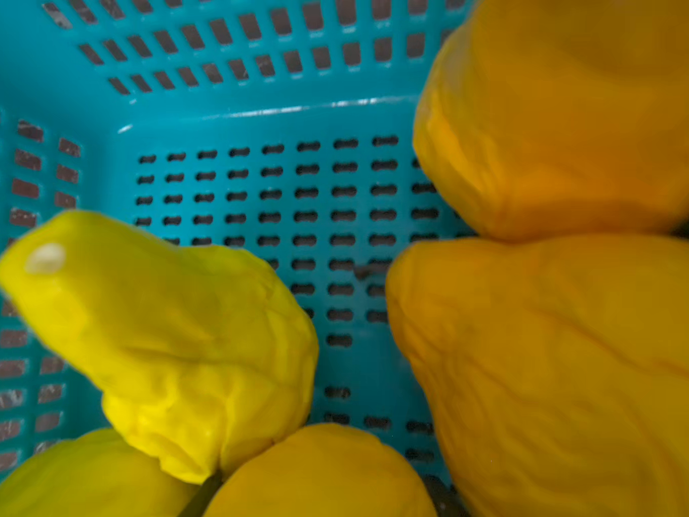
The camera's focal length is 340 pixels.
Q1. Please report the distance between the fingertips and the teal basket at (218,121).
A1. around 14.0 centimeters

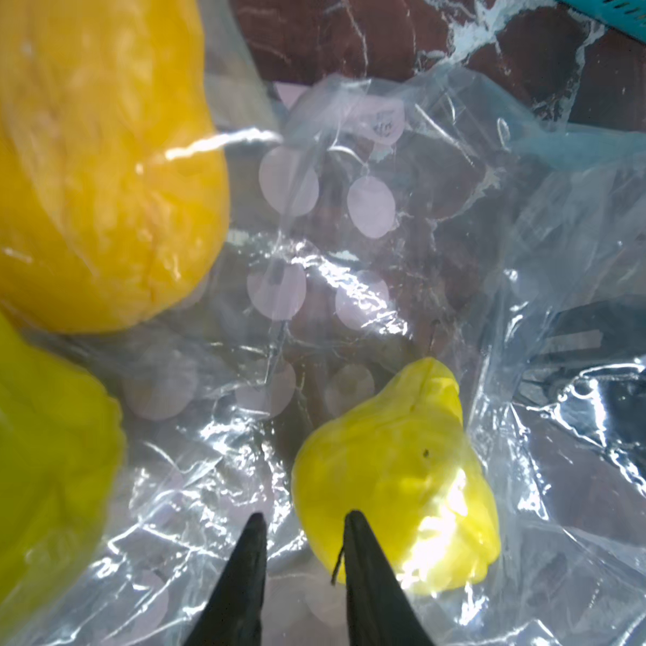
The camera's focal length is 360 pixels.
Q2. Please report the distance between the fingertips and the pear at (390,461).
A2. around 4.0 centimeters

